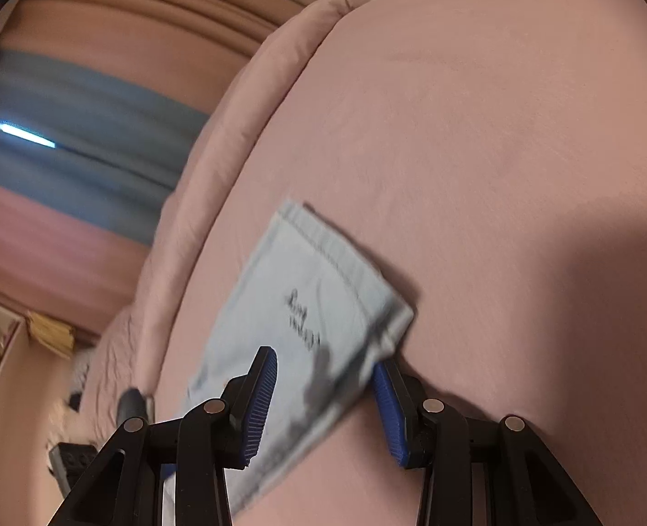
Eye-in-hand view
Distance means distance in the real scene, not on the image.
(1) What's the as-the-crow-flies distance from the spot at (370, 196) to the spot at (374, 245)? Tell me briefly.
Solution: Close to 3.0 centimetres.
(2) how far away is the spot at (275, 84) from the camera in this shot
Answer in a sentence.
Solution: The camera is 41.3 centimetres from the spot at (275, 84).
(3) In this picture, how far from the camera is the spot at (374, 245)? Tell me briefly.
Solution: 13.9 centimetres from the camera.
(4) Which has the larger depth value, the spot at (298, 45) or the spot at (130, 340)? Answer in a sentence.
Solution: That would be the spot at (130, 340).
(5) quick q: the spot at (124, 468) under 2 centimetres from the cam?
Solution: no
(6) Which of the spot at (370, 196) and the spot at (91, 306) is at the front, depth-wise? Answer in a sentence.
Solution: The spot at (370, 196) is the nearer one.
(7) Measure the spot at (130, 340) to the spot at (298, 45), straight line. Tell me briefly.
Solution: Looks like 135.6 centimetres.
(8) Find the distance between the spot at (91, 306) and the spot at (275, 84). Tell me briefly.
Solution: Just about 161.1 centimetres.
